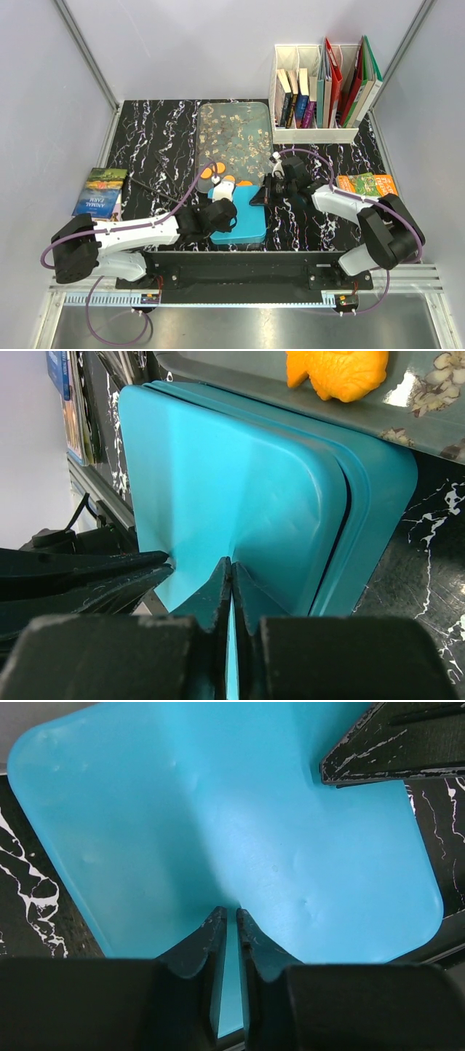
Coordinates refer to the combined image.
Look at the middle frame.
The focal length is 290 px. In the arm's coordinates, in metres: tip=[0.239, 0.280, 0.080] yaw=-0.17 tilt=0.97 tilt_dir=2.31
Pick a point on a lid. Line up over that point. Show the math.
Lid: pixel (240, 481)
Where the gripper would land: (235, 564)
Offset right in the image ≈ 0.008 m
Offset up in the image ≈ 0.045 m
Image right, in the arm's axes = (cos(yaw), sin(yaw)) = (cos(-0.17), sin(-0.17)) = (0.986, -0.169)
Image up, in the arm's axes = (-sin(yaw), cos(yaw)) = (0.169, 0.986)
Move = offset right × image right + offset up × image up = 0.008 × (0.986, -0.169) + 0.045 × (0.169, 0.986) = (0.015, 0.043) m
New position = tip + move = (0.239, 0.280) + (0.015, 0.043) = (0.254, 0.323) m
Length of the move = √(0.015² + 0.043²) = 0.046 m
Lined up already (within 0.02 m)? 0.046 ≥ 0.02, so no
